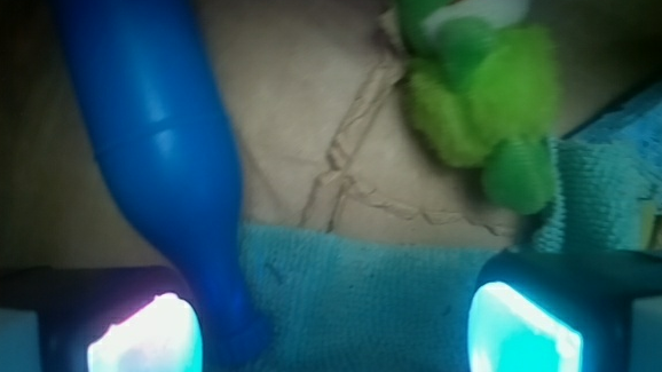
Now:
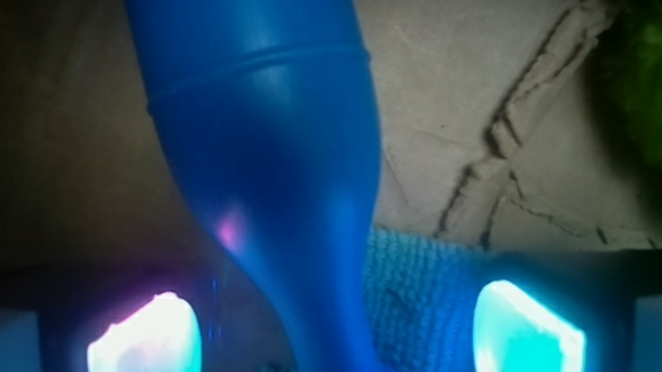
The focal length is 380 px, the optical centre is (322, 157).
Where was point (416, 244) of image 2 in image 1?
[282, 232]
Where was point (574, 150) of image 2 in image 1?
[396, 159]
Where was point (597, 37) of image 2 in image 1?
[395, 83]
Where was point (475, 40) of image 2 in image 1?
[316, 93]
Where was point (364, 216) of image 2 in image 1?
[229, 210]
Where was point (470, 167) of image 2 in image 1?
[317, 178]
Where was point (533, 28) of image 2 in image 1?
[354, 81]
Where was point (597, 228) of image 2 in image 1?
[422, 212]
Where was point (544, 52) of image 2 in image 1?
[359, 97]
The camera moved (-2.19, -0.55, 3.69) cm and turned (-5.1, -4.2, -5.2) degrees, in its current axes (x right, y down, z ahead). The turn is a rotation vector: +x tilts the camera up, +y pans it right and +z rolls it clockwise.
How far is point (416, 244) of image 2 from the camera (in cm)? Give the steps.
Match in image 1: (282, 232)
Lens distortion: small
Corrected for the turn = (282, 232) rotated by (5.1, 4.2, 5.2) degrees = (305, 195)
Shift in x = 305 - 416 = -111 px
Pixels from centre = 305 - 322 = -17 px
Depth = (focal length · move right - pixels from centre · move ahead) / shift = (380 · (-2.19) - (-17) · 3.69) / (-111) = (-832.2 - (-62.73)) / (-111) = -769.47 / (-111) = 6.9 cm
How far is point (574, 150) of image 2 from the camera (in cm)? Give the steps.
Match in image 1: (396, 159)
Lens distortion: too large to triangulate
Depth by eye ≈ 7.8 cm
